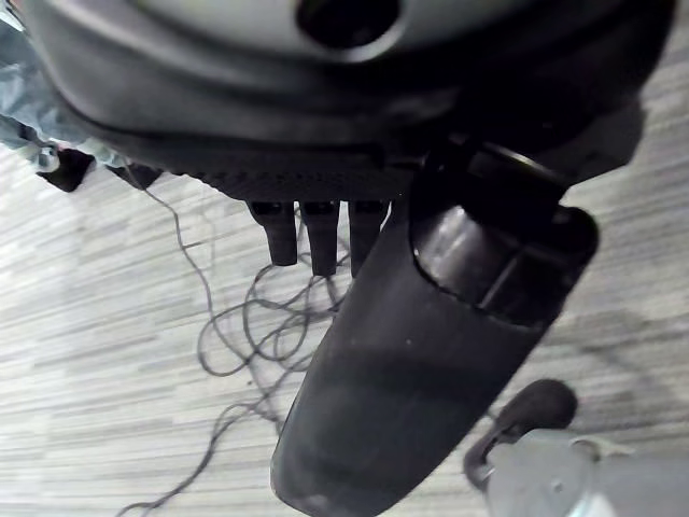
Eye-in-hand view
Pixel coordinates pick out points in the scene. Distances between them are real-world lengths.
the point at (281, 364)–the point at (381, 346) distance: 61.0 cm
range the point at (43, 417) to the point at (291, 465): 103.0 cm
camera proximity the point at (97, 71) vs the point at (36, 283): The point at (97, 71)
